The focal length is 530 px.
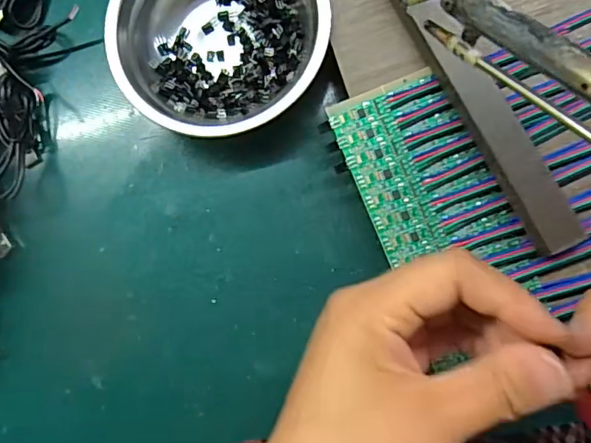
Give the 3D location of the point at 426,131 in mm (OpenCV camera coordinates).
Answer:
(69, -49, 290)

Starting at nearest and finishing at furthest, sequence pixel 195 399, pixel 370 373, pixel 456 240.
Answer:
pixel 370 373 < pixel 456 240 < pixel 195 399

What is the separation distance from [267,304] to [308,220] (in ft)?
0.184

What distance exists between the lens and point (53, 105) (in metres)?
0.354

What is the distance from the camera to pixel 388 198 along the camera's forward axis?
0.289 meters

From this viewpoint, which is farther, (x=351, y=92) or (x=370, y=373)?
(x=351, y=92)

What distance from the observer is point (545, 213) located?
26.5 centimetres

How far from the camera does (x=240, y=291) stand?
32.4 cm

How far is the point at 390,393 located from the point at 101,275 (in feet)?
0.698

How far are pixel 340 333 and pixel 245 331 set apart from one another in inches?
5.41

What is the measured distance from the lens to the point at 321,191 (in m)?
0.323

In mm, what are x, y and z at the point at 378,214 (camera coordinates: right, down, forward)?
(43, -4, 288)

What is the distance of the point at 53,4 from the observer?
34.1cm

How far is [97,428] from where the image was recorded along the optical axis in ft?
1.061

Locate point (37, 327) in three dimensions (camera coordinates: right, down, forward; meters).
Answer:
(-0.167, 0.069, 0.332)

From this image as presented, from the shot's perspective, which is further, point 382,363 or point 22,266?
point 22,266

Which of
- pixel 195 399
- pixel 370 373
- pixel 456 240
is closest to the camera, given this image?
pixel 370 373

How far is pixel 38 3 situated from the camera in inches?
13.34

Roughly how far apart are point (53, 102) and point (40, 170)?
4.9 centimetres

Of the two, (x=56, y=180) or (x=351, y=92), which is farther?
(x=56, y=180)

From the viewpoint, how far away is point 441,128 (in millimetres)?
289

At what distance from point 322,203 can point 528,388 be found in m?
0.163

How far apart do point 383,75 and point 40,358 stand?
0.893ft
